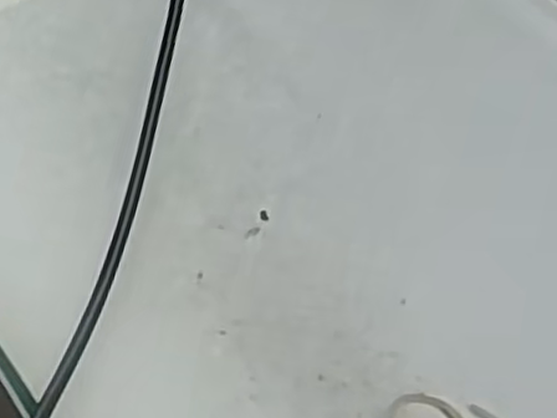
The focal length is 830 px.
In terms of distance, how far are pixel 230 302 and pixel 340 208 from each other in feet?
0.189

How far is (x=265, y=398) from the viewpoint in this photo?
277 millimetres

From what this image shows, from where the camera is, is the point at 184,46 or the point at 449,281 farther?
the point at 184,46

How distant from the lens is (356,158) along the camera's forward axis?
0.329 m

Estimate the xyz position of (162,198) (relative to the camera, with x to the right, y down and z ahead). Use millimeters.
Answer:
(-44, -4, 310)

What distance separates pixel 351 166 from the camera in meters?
0.327

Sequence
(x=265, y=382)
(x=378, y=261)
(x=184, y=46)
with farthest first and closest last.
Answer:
(x=184, y=46) > (x=378, y=261) > (x=265, y=382)

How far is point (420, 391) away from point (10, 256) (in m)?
0.152

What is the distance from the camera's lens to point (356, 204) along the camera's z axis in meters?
0.319

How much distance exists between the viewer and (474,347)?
292 mm

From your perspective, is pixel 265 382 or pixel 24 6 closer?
pixel 265 382

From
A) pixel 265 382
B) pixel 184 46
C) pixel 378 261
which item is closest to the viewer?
pixel 265 382

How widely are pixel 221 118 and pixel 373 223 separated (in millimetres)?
74

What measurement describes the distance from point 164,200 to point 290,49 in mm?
90

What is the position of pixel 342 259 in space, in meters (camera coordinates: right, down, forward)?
(0.023, 0.019, 0.307)

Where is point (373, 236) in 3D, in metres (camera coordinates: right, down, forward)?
(0.035, 0.011, 0.313)

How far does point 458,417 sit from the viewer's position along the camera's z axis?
0.922 ft

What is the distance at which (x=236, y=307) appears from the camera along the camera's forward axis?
293 millimetres

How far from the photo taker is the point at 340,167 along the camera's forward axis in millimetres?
326

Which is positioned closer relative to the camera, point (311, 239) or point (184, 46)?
point (311, 239)

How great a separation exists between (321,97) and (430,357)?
115 mm

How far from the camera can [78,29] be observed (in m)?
0.347

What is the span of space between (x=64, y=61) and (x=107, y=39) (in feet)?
0.067
